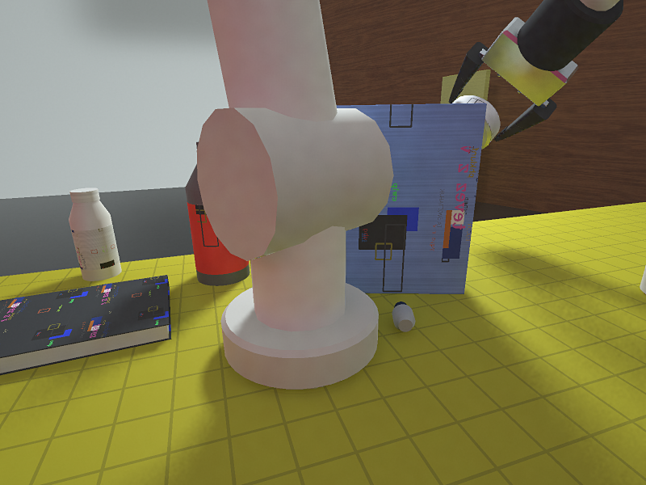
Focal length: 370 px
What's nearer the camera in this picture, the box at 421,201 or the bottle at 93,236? the box
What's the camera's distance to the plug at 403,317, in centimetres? about 35 cm
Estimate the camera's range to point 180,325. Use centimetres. about 37 cm
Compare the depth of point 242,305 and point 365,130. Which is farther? point 242,305
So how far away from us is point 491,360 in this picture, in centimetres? about 31 cm
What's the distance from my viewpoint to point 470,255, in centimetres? about 54 cm
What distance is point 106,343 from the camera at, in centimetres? about 33 cm
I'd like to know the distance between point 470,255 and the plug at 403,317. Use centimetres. about 25 cm
